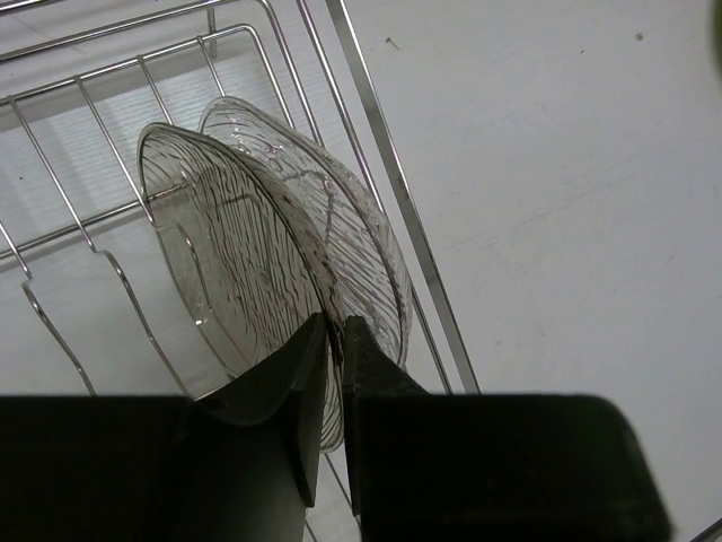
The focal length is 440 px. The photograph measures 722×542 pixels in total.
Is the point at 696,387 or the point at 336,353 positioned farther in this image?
the point at 696,387

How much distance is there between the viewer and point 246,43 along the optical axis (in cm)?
25.1

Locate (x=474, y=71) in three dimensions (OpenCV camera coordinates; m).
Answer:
(0.082, -0.137, 0.296)

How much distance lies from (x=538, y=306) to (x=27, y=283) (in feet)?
1.100

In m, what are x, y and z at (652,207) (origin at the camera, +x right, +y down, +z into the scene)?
(0.248, -0.056, 0.363)

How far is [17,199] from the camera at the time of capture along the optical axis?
226 mm

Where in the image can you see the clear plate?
(220, 254)

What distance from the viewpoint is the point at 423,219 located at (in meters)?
0.301

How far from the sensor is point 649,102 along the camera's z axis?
346mm

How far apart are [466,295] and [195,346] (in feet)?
0.613

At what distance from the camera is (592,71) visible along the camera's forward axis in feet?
1.067

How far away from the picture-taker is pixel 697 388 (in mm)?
412

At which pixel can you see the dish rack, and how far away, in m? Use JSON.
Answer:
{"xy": [389, 186], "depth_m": 0.290}

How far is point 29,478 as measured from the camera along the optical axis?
0.030 metres

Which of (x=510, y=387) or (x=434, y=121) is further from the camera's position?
(x=510, y=387)

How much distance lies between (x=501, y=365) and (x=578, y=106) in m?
0.201

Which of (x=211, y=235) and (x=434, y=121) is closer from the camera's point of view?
(x=211, y=235)

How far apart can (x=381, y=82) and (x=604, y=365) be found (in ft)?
0.959

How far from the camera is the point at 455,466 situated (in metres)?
0.030
